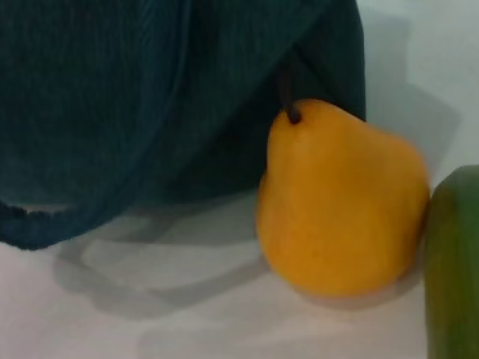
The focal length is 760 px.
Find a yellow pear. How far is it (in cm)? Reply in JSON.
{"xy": [344, 191], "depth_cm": 27.8}
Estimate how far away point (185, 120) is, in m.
0.253
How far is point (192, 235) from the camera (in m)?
0.341
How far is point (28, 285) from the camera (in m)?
0.333
